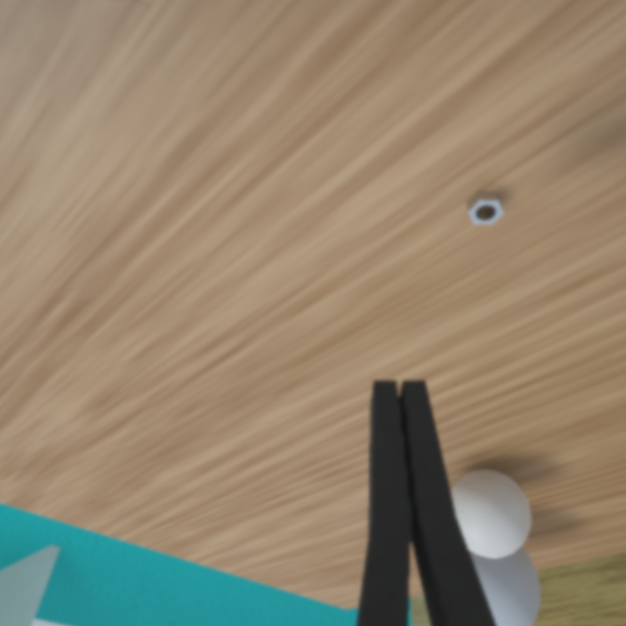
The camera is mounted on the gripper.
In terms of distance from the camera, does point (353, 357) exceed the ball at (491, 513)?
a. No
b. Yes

a.

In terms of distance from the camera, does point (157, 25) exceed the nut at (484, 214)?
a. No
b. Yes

a.

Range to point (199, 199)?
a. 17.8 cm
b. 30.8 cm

a.

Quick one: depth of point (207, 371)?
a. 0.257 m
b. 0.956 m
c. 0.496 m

a.

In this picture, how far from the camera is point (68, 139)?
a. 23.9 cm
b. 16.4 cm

b.

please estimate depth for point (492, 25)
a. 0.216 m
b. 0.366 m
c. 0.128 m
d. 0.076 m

c.

